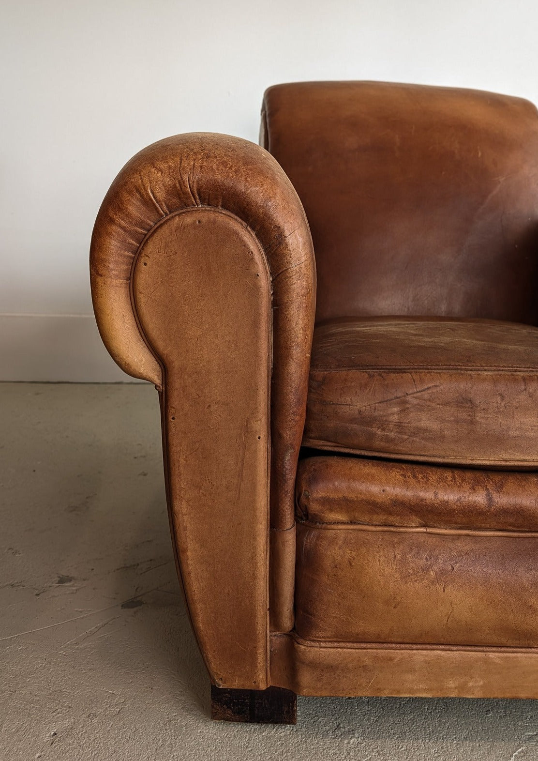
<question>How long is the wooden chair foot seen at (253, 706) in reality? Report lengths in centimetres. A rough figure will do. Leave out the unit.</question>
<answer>9</answer>
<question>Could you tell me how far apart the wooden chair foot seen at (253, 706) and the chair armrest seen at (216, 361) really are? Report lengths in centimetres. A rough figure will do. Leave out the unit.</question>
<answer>38</answer>
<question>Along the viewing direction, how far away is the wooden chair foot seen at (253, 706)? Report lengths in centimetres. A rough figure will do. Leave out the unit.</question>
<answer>111</answer>
